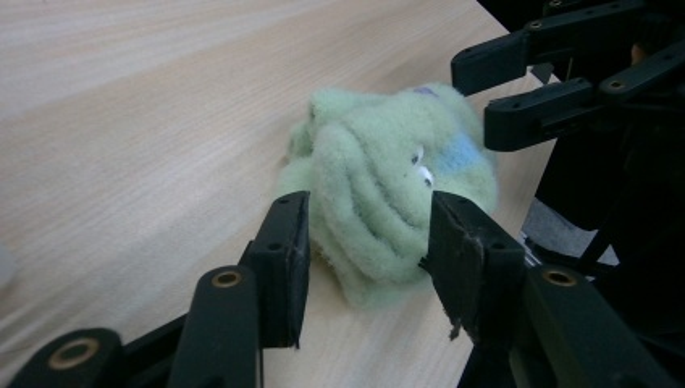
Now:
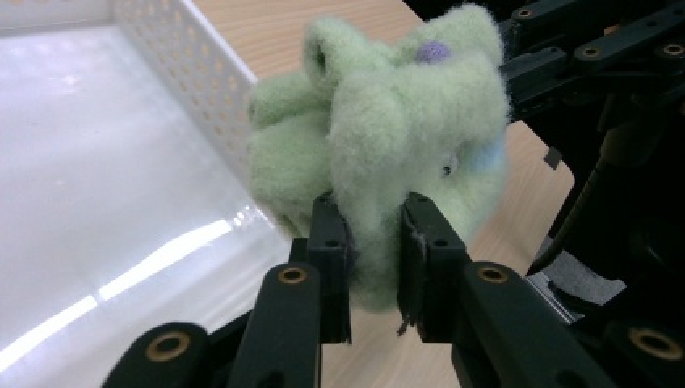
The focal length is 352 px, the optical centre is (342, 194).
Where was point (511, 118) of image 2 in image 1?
moved
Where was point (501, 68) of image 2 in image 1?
moved
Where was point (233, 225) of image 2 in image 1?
out of view
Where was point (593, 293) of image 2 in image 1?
[570, 246]
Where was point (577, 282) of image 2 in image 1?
[555, 237]
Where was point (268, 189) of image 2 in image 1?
moved
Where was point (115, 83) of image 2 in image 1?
out of view
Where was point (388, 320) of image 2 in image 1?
hidden
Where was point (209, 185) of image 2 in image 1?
out of view
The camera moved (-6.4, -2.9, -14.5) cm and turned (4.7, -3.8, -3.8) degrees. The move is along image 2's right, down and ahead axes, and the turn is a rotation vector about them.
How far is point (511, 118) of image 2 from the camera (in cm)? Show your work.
In image 1: it moved, so can't triangulate
Depth by eye ≈ 14.1 cm
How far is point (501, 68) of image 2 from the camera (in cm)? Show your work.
In image 1: it moved, so can't triangulate
Depth by eye ≈ 13.1 cm
